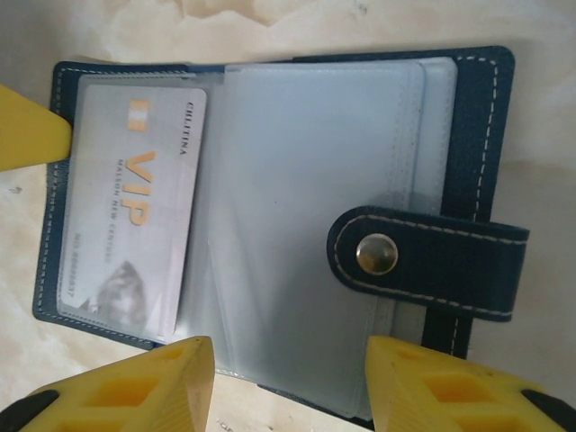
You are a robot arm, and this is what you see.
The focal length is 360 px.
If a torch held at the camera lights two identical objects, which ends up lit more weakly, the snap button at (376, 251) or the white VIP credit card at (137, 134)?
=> The white VIP credit card.
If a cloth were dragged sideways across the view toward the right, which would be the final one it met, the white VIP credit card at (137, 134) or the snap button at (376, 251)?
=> The snap button.
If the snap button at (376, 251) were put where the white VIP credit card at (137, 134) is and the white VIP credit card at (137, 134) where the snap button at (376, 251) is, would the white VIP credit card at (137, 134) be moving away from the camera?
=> No.
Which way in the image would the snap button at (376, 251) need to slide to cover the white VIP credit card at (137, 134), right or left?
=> Left.
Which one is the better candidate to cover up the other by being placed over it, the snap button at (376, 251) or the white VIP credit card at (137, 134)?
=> The white VIP credit card.
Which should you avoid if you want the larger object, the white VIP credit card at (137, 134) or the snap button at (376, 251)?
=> The snap button.
